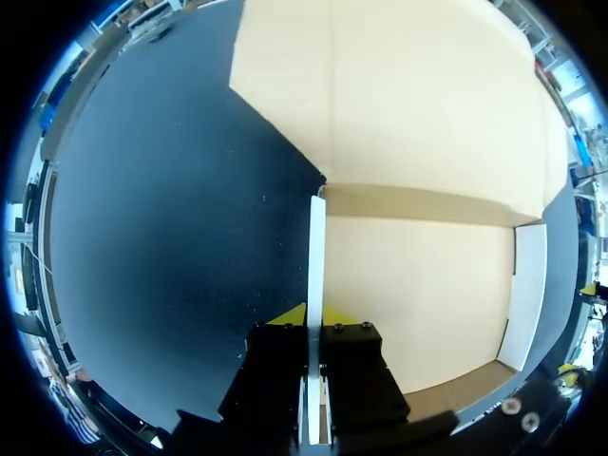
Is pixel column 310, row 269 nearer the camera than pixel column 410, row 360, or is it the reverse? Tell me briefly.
Pixel column 310, row 269, it seems.
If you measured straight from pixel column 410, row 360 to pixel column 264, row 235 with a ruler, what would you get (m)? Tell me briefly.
approx 0.135 m
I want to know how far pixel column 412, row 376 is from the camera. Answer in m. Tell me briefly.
0.111 m from the camera.
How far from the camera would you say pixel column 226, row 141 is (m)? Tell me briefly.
Maybe 0.118 m.
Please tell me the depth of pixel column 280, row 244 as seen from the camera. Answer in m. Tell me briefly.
About 0.115 m.
